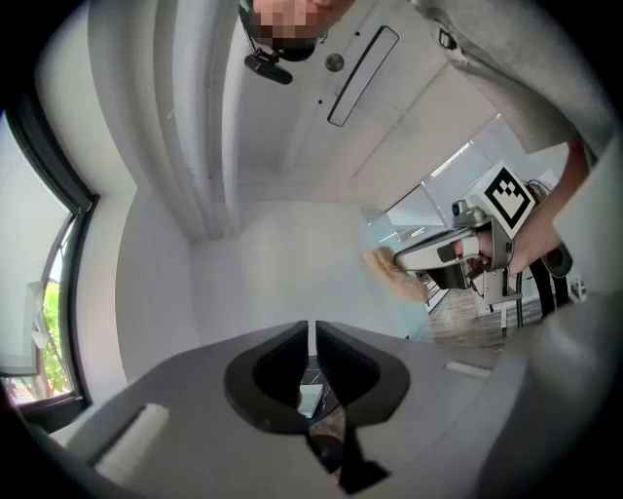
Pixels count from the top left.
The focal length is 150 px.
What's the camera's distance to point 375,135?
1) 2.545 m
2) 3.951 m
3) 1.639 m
3)
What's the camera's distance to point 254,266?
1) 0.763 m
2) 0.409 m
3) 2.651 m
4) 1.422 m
4)
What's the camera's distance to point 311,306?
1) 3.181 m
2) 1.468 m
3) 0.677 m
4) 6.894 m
2)
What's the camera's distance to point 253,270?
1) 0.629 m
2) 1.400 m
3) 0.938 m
2)
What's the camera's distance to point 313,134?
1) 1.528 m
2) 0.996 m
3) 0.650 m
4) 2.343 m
1)
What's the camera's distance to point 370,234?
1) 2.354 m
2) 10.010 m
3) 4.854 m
1)
